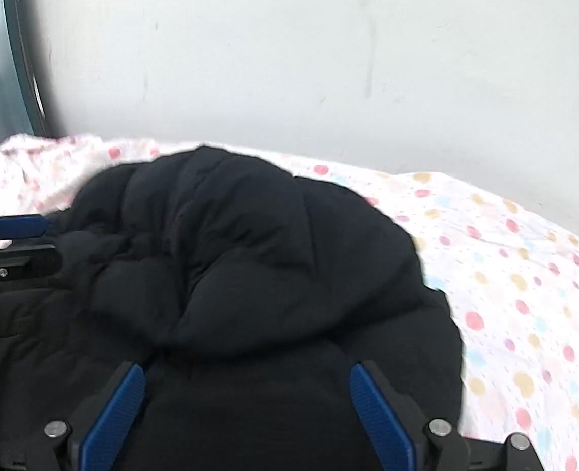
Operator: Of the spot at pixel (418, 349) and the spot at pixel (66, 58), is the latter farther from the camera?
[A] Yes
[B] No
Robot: A
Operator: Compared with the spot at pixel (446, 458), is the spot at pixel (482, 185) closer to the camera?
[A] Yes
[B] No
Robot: B
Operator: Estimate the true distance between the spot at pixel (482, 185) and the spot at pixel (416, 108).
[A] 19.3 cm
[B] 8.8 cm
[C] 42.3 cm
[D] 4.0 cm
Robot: A
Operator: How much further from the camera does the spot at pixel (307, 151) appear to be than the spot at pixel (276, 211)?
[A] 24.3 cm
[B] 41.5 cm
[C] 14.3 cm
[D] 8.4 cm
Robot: B
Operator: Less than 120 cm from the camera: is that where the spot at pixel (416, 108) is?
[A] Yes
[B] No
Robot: A
